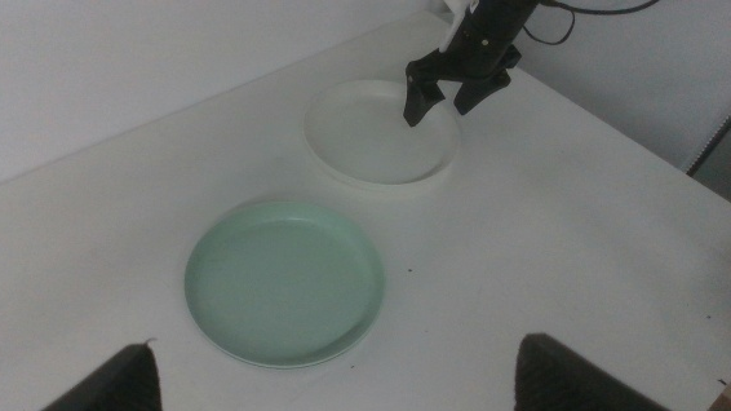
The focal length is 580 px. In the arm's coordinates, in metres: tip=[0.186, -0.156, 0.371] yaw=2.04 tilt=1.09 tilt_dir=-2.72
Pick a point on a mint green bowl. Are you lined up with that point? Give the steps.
Mint green bowl: pixel (284, 270)
Spot straight below the gripper: below the picture
Error right in the picture ≈ -0.010 m
Error up in the picture ≈ 0.287 m
Picture right, in the arm's axes = (cos(yaw), sin(yaw)) = (cos(2.04), sin(2.04)) = (-0.452, 0.892)
Picture up, in the arm's axes = (-sin(yaw), cos(yaw)) = (-0.892, -0.452)
Move = error right · picture right + error up · picture up = -0.010 · (-0.452, 0.892) + 0.287 · (-0.892, -0.452) = (-0.251, -0.139) m
New position = tip + move = (0.186, -0.156) + (-0.251, -0.139) = (-0.065, -0.295) m
Length of the move = √((-0.251)² + (-0.139)²) = 0.287 m
Lined up (within 0.02 m)? 0.287 ≥ 0.02, so no
